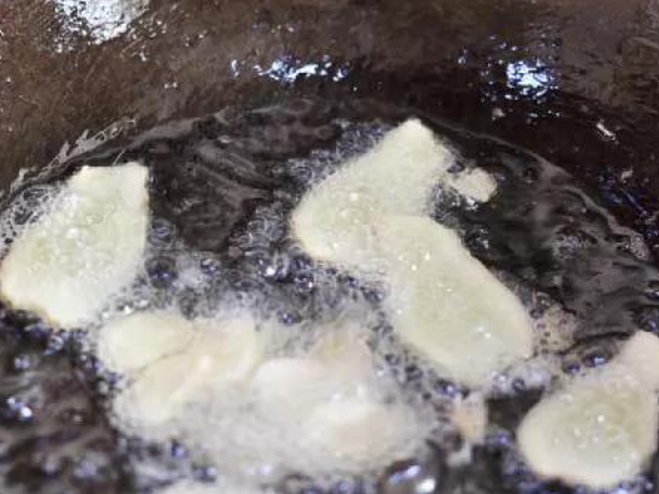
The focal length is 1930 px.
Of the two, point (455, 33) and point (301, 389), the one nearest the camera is point (301, 389).
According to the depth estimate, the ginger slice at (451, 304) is 448 millimetres from the camera.
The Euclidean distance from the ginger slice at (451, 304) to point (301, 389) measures 43 millimetres.
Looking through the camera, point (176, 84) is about 495 millimetres away.
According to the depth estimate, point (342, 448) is 420 millimetres from the camera.
